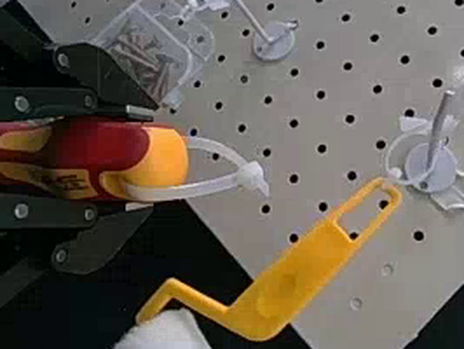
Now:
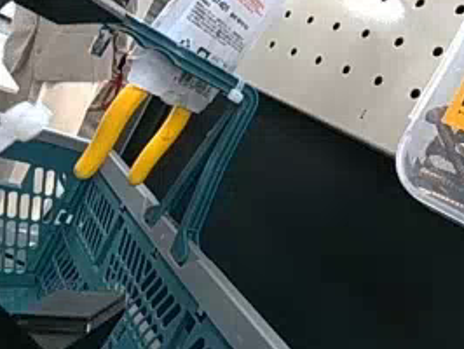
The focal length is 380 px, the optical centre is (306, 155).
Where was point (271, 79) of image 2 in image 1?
[50, 20]
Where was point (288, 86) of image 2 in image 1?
[60, 32]
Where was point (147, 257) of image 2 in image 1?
out of view
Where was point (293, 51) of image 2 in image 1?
[74, 3]
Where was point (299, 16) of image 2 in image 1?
out of view
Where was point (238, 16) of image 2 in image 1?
out of view
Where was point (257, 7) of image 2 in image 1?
out of view
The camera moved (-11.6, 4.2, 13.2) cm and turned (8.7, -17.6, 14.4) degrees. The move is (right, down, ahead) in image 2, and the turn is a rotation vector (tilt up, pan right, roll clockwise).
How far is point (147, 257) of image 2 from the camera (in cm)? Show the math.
Match in image 1: out of view, so can't triangulate
Depth by eye ≈ 26.8 cm
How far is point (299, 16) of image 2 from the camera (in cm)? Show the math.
Match in image 1: out of view, so can't triangulate
Depth by eye ≈ 31.3 cm
